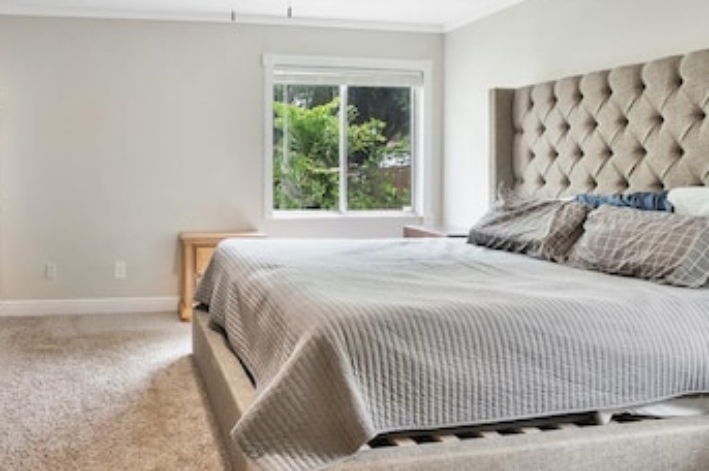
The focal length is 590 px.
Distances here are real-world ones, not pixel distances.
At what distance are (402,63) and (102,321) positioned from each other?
3170mm

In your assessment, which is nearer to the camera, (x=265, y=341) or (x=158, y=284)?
(x=265, y=341)

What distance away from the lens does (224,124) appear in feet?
14.8

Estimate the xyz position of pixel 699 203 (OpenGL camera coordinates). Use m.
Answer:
(1.41, 0.16, -2.80)

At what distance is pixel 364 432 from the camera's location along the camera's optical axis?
171 centimetres

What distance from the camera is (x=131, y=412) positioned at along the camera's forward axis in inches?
105

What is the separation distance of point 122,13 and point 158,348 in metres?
2.50

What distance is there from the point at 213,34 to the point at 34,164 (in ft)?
5.66

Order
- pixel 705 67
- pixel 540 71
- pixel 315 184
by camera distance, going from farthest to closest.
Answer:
pixel 315 184 → pixel 540 71 → pixel 705 67

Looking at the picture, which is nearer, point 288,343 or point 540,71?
point 288,343

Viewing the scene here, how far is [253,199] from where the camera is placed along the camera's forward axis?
15.3 feet

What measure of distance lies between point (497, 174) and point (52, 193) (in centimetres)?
323

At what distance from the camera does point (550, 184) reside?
3.92 meters

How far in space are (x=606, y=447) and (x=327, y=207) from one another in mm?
3245

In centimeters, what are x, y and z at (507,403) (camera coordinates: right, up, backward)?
(43, -50, -195)

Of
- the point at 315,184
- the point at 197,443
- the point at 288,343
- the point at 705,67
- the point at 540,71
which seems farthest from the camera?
the point at 315,184

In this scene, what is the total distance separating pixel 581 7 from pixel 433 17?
1.36 meters

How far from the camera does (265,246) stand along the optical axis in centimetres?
319

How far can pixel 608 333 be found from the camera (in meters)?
2.07

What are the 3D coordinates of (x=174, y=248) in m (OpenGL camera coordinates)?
(-1.43, -0.11, -4.48)

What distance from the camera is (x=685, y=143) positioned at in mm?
3027

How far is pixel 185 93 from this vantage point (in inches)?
172

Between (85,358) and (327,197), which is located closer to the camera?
(85,358)
